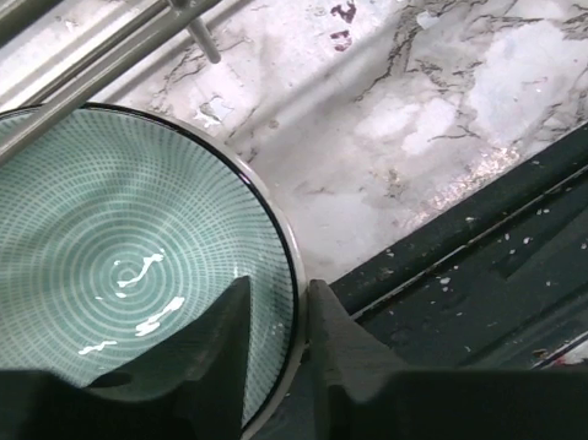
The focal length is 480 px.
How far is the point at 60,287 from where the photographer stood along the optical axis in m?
0.170

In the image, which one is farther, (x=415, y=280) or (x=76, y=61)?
(x=415, y=280)

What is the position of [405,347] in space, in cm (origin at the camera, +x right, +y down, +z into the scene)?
(5.0, 5.7, 21.2)

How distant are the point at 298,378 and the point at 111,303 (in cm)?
8.8

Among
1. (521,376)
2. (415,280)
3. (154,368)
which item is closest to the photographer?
(521,376)

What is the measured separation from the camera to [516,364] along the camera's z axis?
211mm

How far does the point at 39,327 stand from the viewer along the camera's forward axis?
0.165 m

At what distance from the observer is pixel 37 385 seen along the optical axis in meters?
0.033

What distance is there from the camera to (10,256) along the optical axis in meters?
0.157

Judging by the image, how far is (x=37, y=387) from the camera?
3.3 centimetres

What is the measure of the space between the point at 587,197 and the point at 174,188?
174mm

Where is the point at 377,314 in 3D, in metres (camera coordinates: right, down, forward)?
(0.037, 0.042, 0.211)

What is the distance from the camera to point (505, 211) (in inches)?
8.15

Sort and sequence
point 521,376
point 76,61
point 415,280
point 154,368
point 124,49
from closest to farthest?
point 521,376 → point 154,368 → point 124,49 → point 76,61 → point 415,280

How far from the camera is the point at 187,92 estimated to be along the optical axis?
0.201m

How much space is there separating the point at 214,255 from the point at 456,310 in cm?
11.1

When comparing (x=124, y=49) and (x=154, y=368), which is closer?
(x=154, y=368)

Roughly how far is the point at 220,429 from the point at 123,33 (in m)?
0.171

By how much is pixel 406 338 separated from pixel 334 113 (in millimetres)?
103

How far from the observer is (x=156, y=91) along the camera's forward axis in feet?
0.659

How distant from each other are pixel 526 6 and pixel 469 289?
122mm

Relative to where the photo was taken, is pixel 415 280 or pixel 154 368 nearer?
pixel 154 368

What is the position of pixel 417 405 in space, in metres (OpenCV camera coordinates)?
(0.008, 0.012, 0.032)
